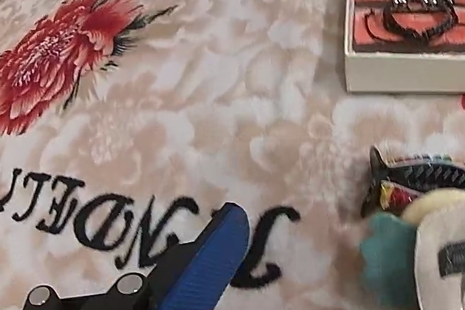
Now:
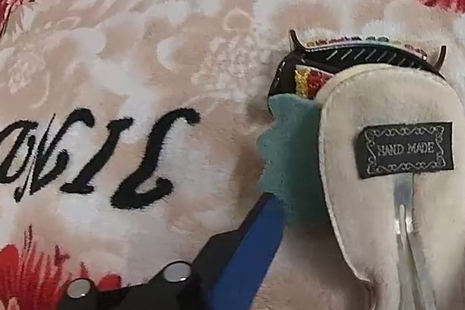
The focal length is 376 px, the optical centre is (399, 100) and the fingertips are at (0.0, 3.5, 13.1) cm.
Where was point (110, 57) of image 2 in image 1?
[202, 148]
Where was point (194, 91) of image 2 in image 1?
[289, 191]
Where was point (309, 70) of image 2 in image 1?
[392, 186]
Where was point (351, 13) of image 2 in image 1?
[417, 126]
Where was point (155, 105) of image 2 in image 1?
[255, 200]
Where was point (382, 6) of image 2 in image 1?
[441, 120]
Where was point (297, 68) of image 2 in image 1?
[382, 183]
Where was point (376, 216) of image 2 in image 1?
[449, 302]
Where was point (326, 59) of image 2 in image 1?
[405, 177]
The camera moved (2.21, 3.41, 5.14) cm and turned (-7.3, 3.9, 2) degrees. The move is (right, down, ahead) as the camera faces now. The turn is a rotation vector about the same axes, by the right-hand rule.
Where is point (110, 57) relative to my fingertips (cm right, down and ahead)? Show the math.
Same point in image 1: (202, 148)
Lens distortion: too large to triangulate
Estimated depth ~ 17.1 cm
Right of the camera ~ -17.0 cm
Down from the camera ~ -2.5 cm
Offset = (right, down, depth) - fingertips = (-17.0, -2.5, 17.1) - (0.0, 3.5, 13.1) = (-17.0, -6.0, 4.0) cm
Between the fingers? no
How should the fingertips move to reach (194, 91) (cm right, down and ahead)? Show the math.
Same point in image 1: (289, 191)
Lens distortion: too large to triangulate
Estimated depth ~ 16.3 cm
Right of the camera ~ -10.0 cm
Down from the camera ~ -0.5 cm
Offset = (right, down, depth) - fingertips = (-10.0, -0.5, 16.3) - (0.0, 3.5, 13.1) = (-10.0, -4.0, 3.2) cm
Between the fingers? no
